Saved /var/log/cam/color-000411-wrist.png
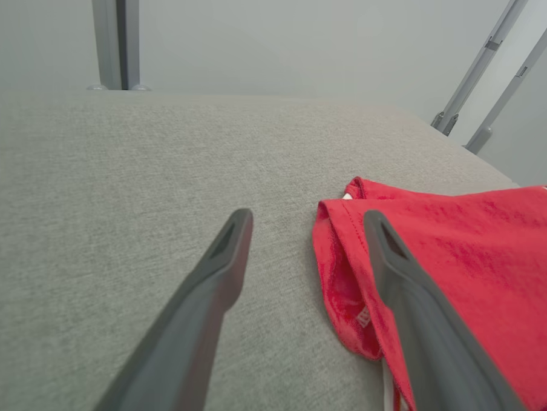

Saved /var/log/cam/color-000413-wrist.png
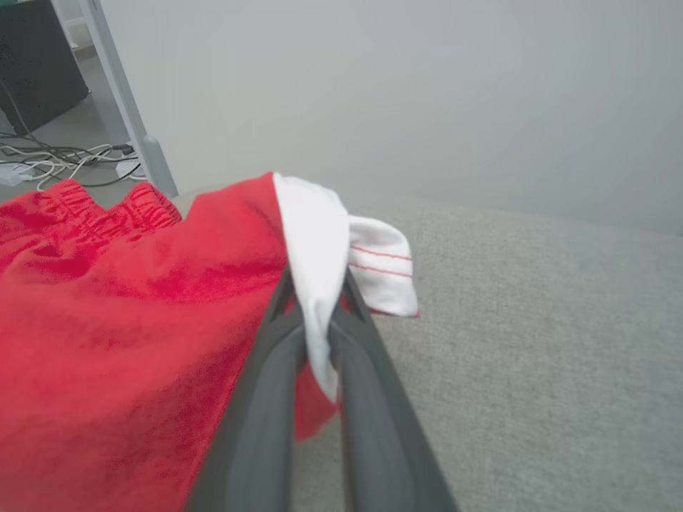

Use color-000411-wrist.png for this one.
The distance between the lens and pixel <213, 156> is 232 mm.
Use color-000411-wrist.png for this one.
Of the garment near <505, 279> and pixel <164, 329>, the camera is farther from the garment near <505, 279>.
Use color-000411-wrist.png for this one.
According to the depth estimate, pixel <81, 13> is 469 mm from the camera.
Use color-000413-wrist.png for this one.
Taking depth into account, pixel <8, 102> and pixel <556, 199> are 1695 mm apart.
